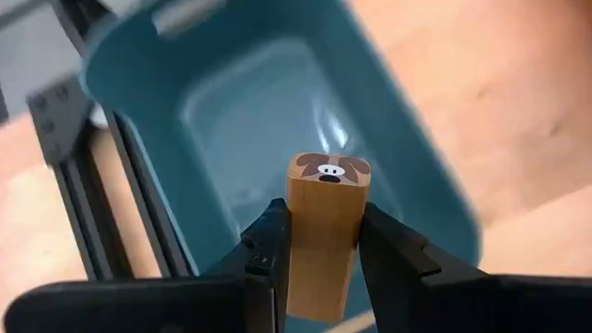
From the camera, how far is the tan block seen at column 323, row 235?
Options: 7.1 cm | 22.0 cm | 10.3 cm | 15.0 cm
10.3 cm
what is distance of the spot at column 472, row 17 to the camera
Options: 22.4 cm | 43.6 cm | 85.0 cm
22.4 cm
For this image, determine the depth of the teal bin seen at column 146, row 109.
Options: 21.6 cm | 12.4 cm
21.6 cm
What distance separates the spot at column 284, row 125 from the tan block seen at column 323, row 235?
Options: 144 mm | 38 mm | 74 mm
144 mm
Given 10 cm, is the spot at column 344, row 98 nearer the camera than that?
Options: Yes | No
No
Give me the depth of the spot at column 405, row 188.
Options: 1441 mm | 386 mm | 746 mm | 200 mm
200 mm
